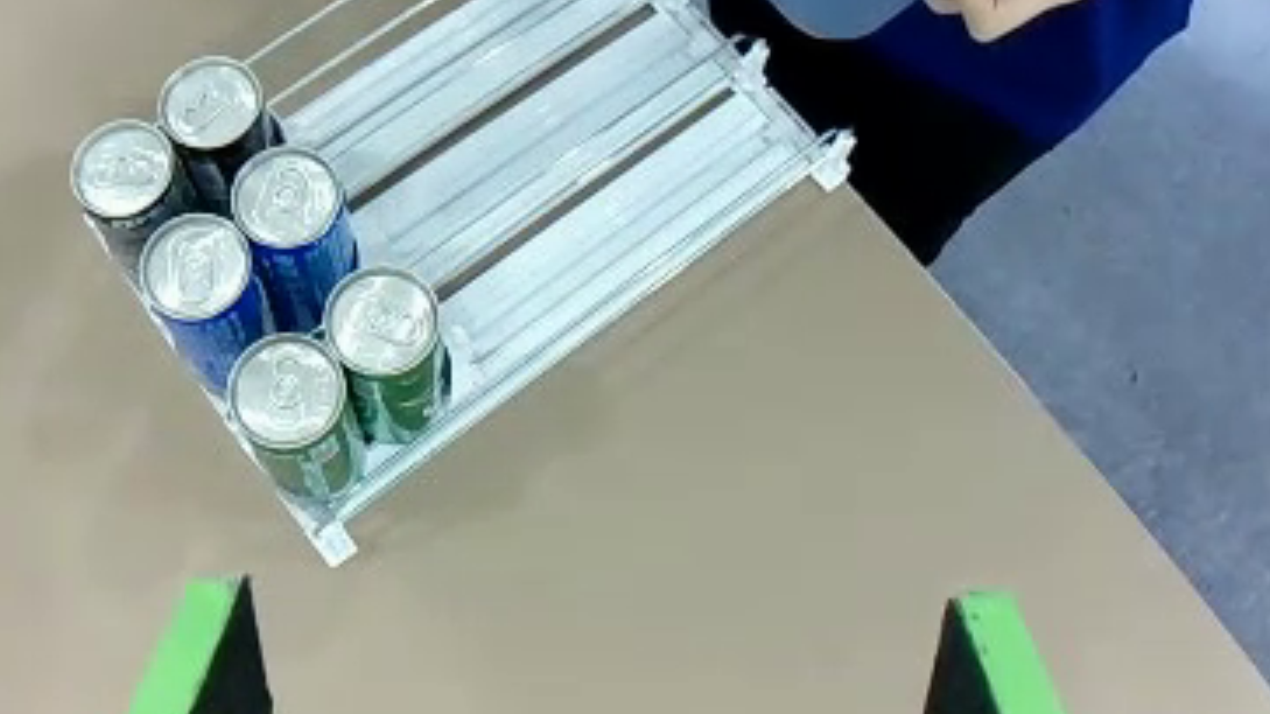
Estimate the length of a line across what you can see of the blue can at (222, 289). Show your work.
Real span ~ 4.8 cm
Opposite edges: (166, 327), (254, 269)
Span in pixels = sqrt((254 - 166)**2 + (327 - 269)**2) = 105 px
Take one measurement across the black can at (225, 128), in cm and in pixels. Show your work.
Real span ~ 4.6 cm
Opposite edges: (180, 153), (263, 109)
Span in pixels = sqrt((263 - 180)**2 + (153 - 109)**2) = 94 px
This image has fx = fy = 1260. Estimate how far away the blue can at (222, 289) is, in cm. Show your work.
Distance = focal length * real span / span in pixels = 1260 * 4.8 / 105 = 57.6 cm
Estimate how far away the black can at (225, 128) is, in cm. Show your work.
Distance = focal length * real span / span in pixels = 1260 * 4.6 / 94 = 61.7 cm
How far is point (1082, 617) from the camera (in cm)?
65.8
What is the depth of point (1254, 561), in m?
1.631
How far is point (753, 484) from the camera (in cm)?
67.5
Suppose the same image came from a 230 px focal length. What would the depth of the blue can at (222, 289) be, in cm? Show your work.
Distance = focal length * real span / span in pixels = 230 * 4.8 / 105 = 10.5 cm
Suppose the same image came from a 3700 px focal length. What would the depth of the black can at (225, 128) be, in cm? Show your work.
Distance = focal length * real span / span in pixels = 3700 * 4.6 / 94 = 181.1 cm
